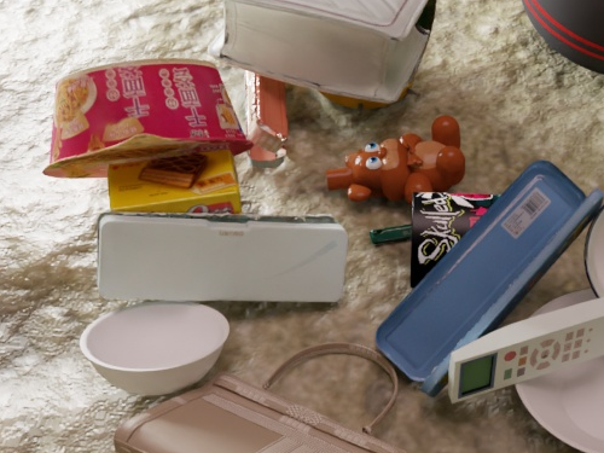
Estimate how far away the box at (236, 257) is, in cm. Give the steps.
Edge pixels: (96, 257), (345, 257)
Physical span ≈ 20.3 cm
Span in pixels = 345 - 96 = 249 px
Focal length ≈ 1110 px
Distance from the camera = focal length × physical span / span in pixels = 1110 × 20.3 / 249 = 90.5 cm
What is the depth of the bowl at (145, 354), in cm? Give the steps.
Edge pixels: (79, 339), (227, 339)
Physical span ≈ 11.4 cm
Span in pixels = 227 - 79 = 148 px
Distance from the camera = focal length × physical span / span in pixels = 1110 × 11.4 / 148 = 85.5 cm
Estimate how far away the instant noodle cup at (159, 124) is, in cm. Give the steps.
Edge pixels: (43, 171), (246, 135)
Physical span ≈ 17.9 cm
Span in pixels = √((246 - 43)² + (171 - 135)²) = 206 px
Distance from the camera = focal length × physical span / span in pixels = 1110 × 17.9 / 206 = 96.5 cm
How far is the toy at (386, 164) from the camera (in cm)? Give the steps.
Edge pixels: (327, 187), (460, 135)
Physical span ≈ 13.2 cm
Span in pixels = √((460 - 327)² + (187 - 135)²) = 143 px
Distance from the camera = focal length × physical span / span in pixels = 1110 × 13.2 / 143 = 102.5 cm
